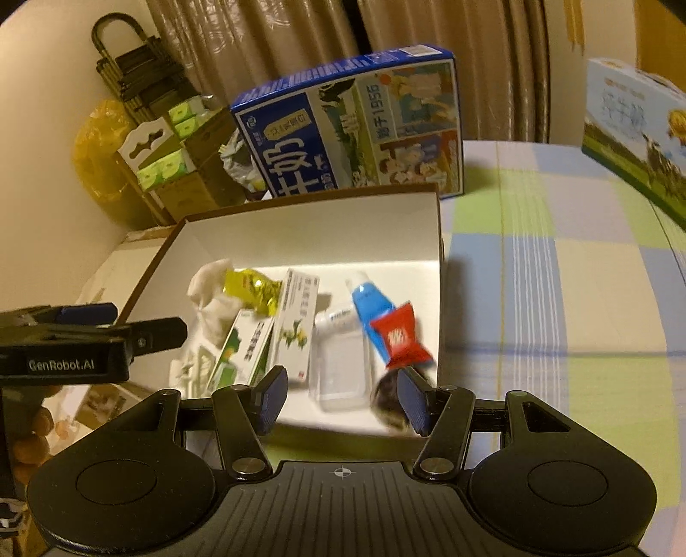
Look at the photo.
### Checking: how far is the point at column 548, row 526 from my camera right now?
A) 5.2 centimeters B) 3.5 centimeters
B

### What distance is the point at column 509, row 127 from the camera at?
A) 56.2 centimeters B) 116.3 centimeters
B

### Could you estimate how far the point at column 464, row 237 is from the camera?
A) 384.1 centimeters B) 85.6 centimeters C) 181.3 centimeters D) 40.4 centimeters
D

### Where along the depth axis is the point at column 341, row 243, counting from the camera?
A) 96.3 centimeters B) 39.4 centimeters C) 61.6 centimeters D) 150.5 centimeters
B

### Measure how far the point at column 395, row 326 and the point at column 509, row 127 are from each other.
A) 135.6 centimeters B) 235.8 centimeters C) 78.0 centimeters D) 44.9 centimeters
A

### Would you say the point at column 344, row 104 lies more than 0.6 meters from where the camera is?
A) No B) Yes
A

